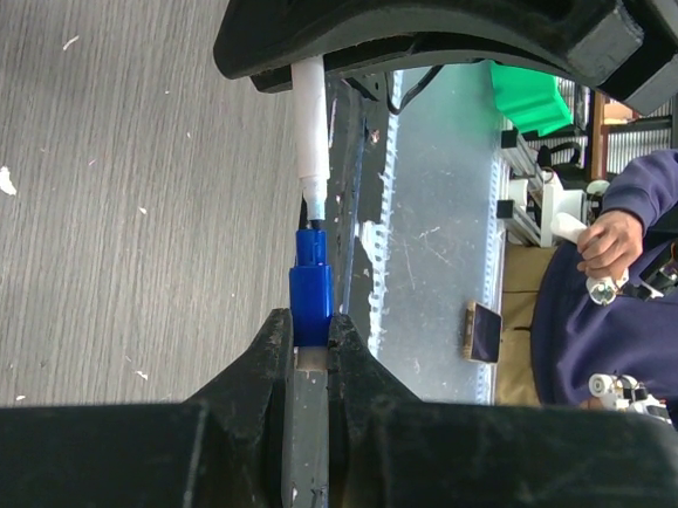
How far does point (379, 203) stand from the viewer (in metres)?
0.449

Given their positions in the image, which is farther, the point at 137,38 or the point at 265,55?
the point at 137,38

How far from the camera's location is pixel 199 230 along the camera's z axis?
0.268m

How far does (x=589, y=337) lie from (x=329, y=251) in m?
0.745

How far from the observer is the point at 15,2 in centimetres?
18.4

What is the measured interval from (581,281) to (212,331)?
858 millimetres

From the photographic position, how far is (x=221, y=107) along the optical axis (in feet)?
0.922

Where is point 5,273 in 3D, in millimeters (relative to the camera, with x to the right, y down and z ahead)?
(-126, 7, 183)

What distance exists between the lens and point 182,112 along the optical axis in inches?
10.06

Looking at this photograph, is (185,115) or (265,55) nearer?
(265,55)

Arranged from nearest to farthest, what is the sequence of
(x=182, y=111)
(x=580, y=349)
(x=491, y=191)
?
(x=182, y=111)
(x=491, y=191)
(x=580, y=349)

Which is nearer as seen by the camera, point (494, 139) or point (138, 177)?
point (138, 177)

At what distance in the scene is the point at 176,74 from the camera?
0.826ft

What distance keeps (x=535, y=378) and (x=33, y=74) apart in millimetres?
985

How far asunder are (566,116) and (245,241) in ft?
2.049

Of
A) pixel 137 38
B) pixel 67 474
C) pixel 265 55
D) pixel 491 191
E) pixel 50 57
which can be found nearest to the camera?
pixel 67 474

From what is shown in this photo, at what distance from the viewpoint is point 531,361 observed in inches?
38.85

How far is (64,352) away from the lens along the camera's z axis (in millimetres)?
204

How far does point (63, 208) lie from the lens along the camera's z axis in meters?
0.202

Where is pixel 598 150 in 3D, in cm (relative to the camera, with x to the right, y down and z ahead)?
(137.7, -55.0, 274.6)

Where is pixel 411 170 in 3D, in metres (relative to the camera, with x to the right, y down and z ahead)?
(0.072, -0.084, 0.512)

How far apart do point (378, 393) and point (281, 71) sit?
114 mm

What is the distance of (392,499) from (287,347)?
0.269 ft
